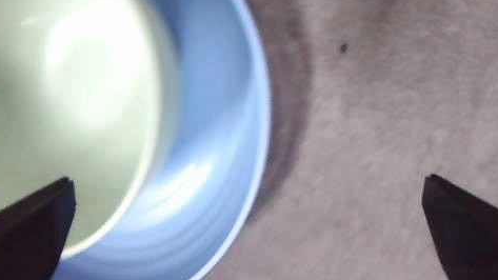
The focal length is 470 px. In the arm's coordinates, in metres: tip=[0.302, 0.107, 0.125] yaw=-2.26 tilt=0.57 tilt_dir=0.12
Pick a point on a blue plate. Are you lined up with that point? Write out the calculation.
Blue plate: at (187, 216)
Spot straight below the gripper: (340, 146)
Offset right in the image ≈ -0.075 m
Offset up in the image ≈ -0.038 m
Image right, in the arm's axes = (cos(yaw), sin(yaw)) = (cos(-2.26), sin(-2.26)) = (-0.636, -0.772)
Image up, in the arm's axes = (-sin(yaw), cos(yaw)) = (0.772, -0.636)
Move = offset right * image right + offset up * image up = -0.075 * (-0.636, -0.772) + (-0.038) * (0.772, -0.636) = (0.018, 0.082) m
Target = tip + move = (0.302, 0.107) + (0.018, 0.082) = (0.320, 0.189) m
Length of the move = sqrt(0.018^2 + 0.082^2) = 0.084 m
Lined up (within 0.02 m)? 0.084 >= 0.02, so no
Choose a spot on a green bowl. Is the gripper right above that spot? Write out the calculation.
Green bowl: at (44, 76)
Spot straight below the gripper: (340, 146)
Offset right in the image ≈ -0.161 m
Offset up in the image ≈ 0.030 m
Image right, in the arm's axes = (cos(yaw), sin(yaw)) = (cos(-2.26), sin(-2.26)) = (-0.636, -0.772)
Image up, in the arm's axes = (-sin(yaw), cos(yaw)) = (0.772, -0.636)
Move = offset right * image right + offset up * image up = -0.161 * (-0.636, -0.772) + 0.030 * (0.772, -0.636) = (0.126, 0.105) m
Target = tip + move = (0.302, 0.107) + (0.126, 0.105) = (0.428, 0.212) m
Length of the move = sqrt(0.126^2 + 0.105^2) = 0.164 m
Lined up (within 0.02 m)? 0.164 >= 0.02, so no
